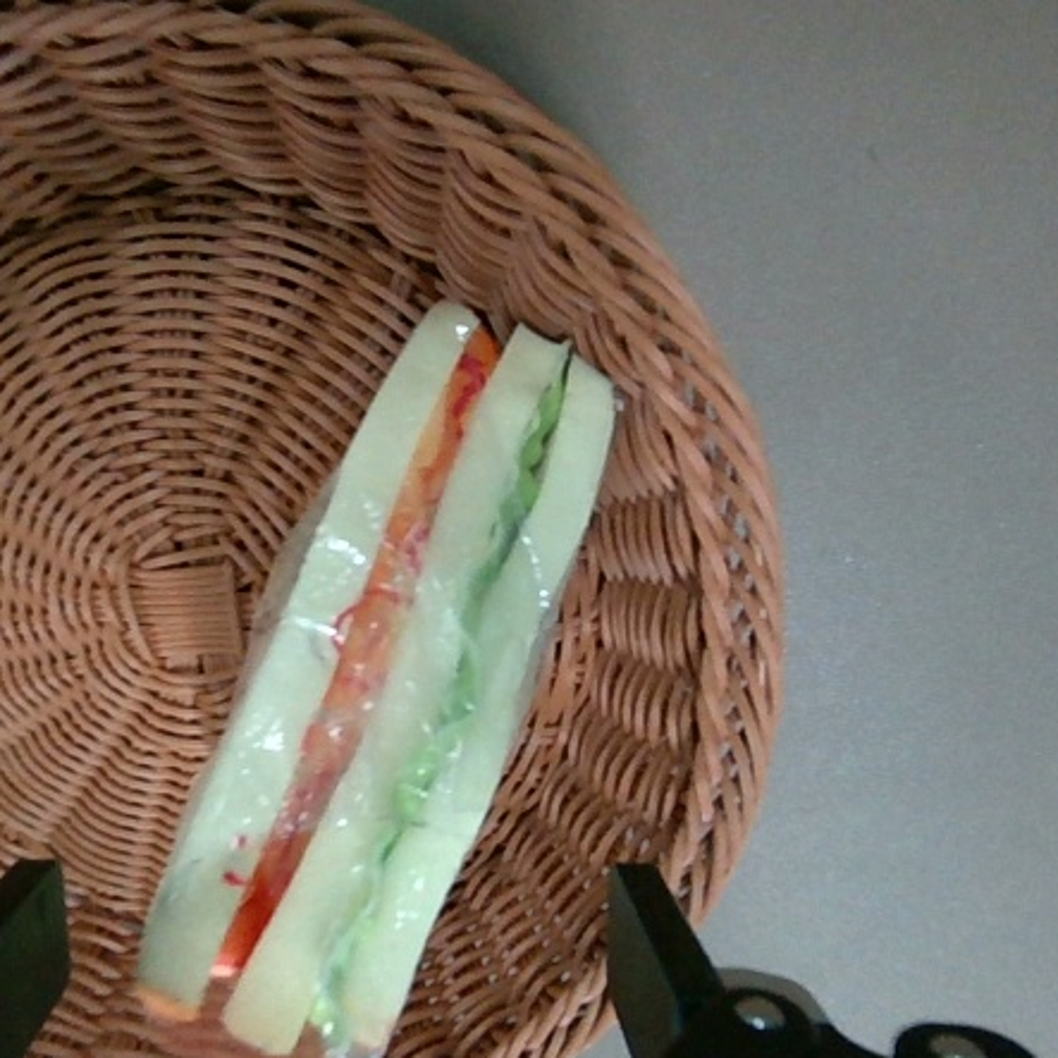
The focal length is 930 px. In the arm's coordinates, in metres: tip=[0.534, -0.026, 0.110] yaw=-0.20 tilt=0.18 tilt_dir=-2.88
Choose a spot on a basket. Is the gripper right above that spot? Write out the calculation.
Basket: at (10, 368)
Spot straight below the gripper: (344, 882)
Error right in the picture ≈ -0.111 m
Error up in the picture ≈ 0.088 m
Picture right, in the arm's axes = (cos(yaw), sin(yaw)) = (cos(-0.20), sin(-0.20)) = (0.980, -0.199)
Picture up, in the arm's axes = (-sin(yaw), cos(yaw)) = (0.199, 0.980)
Move = error right × picture right + error up × picture up = -0.111 × (0.980, -0.199) + 0.088 × (0.199, 0.980) = (-0.091, 0.108) m
New position = tip + move = (0.534, -0.026) + (-0.091, 0.108) = (0.443, 0.082) m
Distance to move = √((-0.091)² + 0.108²) = 0.141 m
Lined up (within 0.02 m)? 0.141 ≥ 0.02, so no
